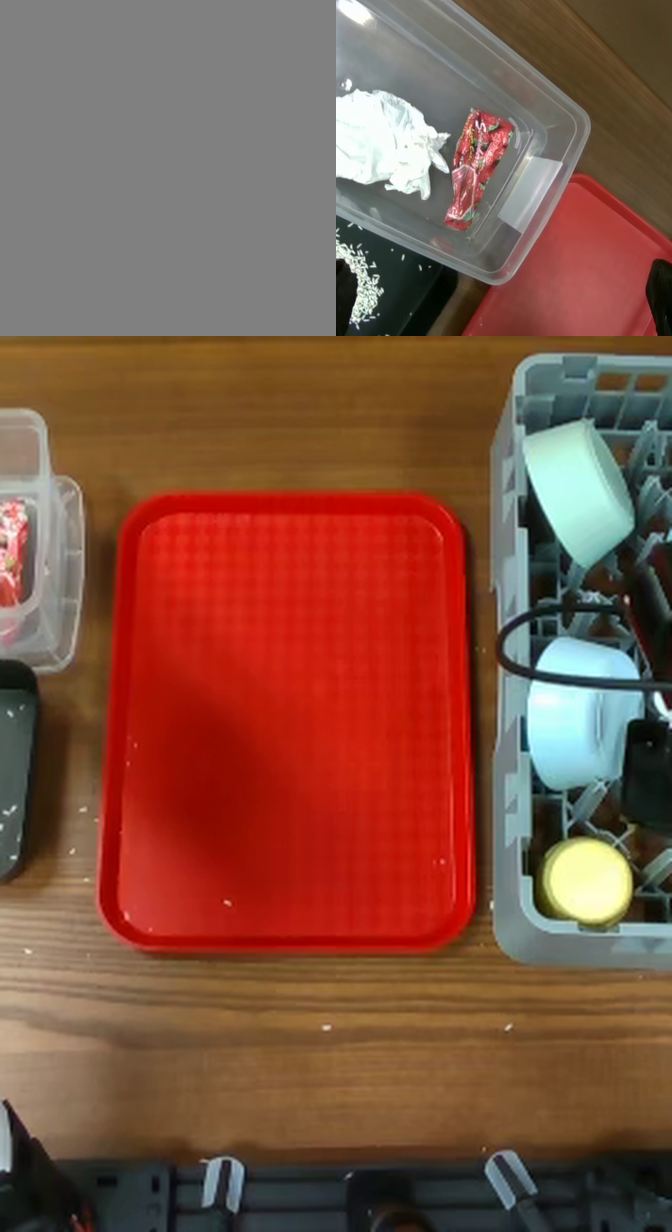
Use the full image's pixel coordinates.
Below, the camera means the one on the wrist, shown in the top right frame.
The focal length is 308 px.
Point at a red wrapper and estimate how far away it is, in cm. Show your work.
Pixel: (475, 166)
Edges: (449, 225), (494, 116)
Apparent size = sqrt((494 - 449)^2 + (225 - 116)^2) = 118 px
Real size ≈ 13.5 cm
Depth = focal length * real size / apparent size = 308 * 13.5 / 118 = 35.2 cm
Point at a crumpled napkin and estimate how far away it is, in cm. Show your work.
Pixel: (370, 142)
Edges: (361, 183), (385, 91)
Apparent size = sqrt((385 - 361)^2 + (183 - 91)^2) = 95 px
Real size ≈ 9.6 cm
Depth = focal length * real size / apparent size = 308 * 9.6 / 95 = 31.1 cm
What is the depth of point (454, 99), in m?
0.354
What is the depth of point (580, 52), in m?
0.411
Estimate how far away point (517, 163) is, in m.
0.384
